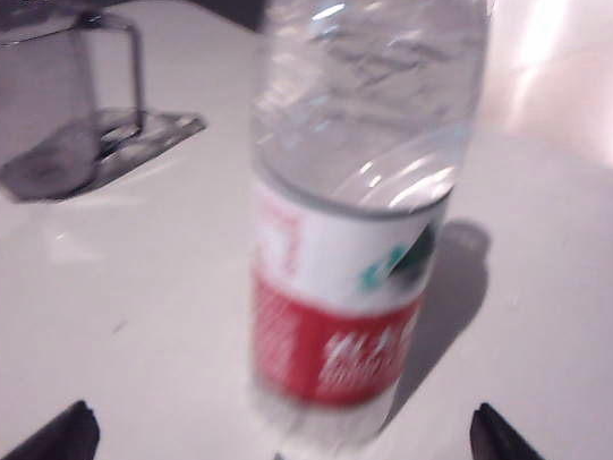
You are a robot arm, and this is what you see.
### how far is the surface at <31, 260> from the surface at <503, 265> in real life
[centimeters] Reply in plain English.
The real-world distance between the surface at <503, 265> and the surface at <31, 260> is approximately 27.7 cm.

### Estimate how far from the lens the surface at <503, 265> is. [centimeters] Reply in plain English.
The surface at <503, 265> is at a depth of 31.8 cm.

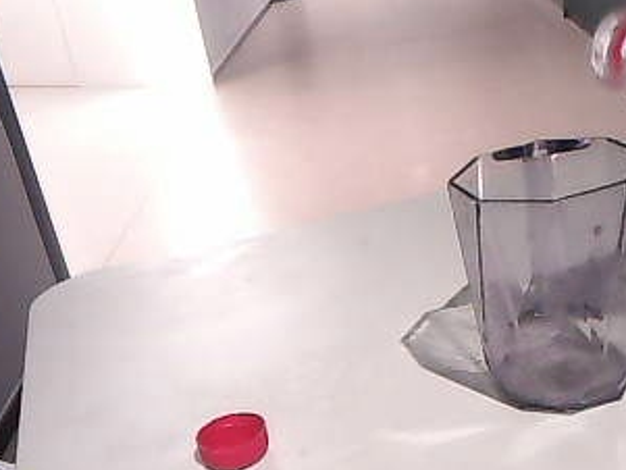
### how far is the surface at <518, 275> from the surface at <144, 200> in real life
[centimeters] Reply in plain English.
The real-world distance between the surface at <144, 200> and the surface at <518, 275> is approximately 292.0 cm.

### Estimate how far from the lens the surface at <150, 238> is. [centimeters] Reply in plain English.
The surface at <150, 238> is at a depth of 290.3 cm.

